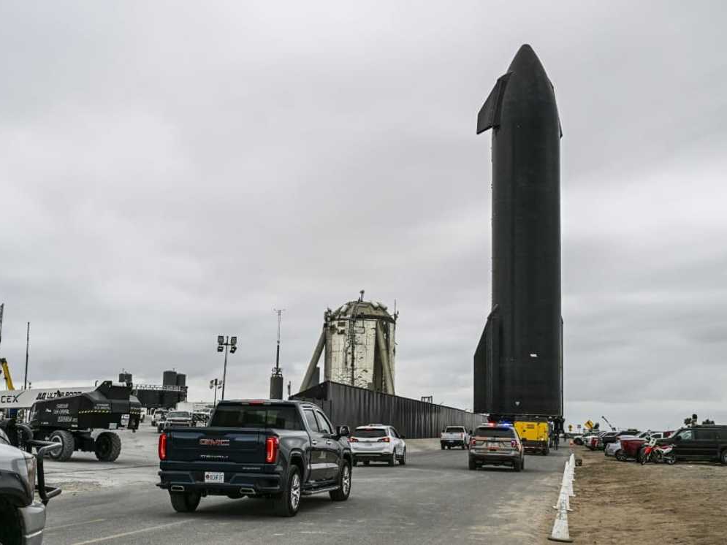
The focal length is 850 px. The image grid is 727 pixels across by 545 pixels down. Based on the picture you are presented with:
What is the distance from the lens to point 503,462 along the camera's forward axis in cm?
2948

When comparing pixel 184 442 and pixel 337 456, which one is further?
pixel 337 456

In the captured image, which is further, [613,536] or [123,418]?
[123,418]

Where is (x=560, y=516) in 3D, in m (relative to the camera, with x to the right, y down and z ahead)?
(2.95, 3.64, 12.65)

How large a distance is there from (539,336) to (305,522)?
1502 inches

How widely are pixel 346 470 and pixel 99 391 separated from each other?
1543cm

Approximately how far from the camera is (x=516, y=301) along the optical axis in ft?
162

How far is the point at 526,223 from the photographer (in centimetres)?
4955

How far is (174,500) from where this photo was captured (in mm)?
14104

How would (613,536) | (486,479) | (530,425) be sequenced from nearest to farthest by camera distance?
(613,536) < (486,479) < (530,425)

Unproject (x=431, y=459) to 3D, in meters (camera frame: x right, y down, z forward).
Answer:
(3.15, 8.67, 39.19)

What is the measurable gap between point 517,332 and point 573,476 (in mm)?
23362

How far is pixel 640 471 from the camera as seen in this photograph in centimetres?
3304

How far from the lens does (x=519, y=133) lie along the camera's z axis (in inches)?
2009

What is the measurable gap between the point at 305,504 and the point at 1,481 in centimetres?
1143

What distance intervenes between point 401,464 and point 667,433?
23.5m

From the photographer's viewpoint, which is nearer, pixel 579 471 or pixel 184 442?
pixel 184 442

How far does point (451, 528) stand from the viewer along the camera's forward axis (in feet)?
41.5

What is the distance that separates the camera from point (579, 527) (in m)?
13.8

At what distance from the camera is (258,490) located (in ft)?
42.6

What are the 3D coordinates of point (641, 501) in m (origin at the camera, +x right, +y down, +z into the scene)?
(6.35, 5.22, 19.28)

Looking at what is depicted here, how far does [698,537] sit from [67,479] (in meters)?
15.4

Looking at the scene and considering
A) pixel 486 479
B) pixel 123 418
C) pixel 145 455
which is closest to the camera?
pixel 486 479
